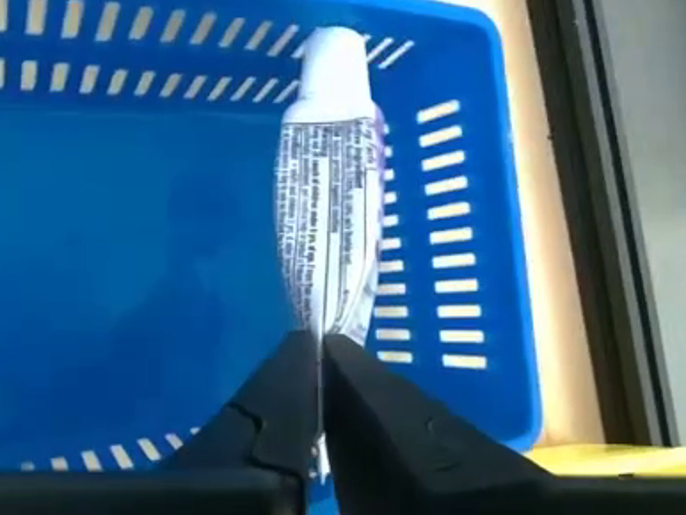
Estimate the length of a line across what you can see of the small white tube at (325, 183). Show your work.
Actual span ≈ 2.2 cm
Endpoints: (276, 181), (382, 187)
Span in pixels = √((382 - 276)² + (187 - 181)²) = 106 px
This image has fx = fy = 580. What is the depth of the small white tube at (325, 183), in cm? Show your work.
Distance = focal length × actual span / span in pixels = 580 × 2.2 / 106 = 12.0 cm
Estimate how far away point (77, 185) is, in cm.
14.9
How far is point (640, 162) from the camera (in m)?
1.689
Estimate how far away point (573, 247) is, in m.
0.239
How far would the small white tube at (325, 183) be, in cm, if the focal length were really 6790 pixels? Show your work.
Distance = focal length × actual span / span in pixels = 6790 × 2.2 / 106 = 140.9 cm
